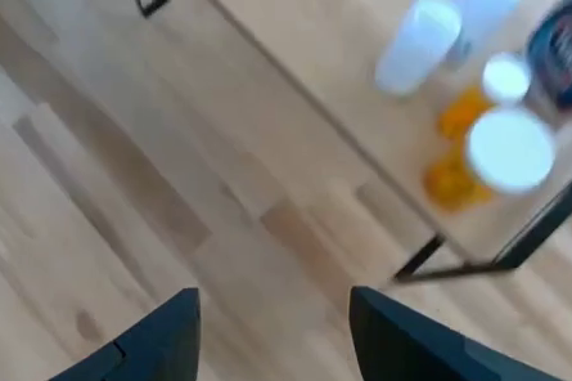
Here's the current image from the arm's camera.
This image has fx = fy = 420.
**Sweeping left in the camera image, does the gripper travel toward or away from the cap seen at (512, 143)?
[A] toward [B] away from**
B

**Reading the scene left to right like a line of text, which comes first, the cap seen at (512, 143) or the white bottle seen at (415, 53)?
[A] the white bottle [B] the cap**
A

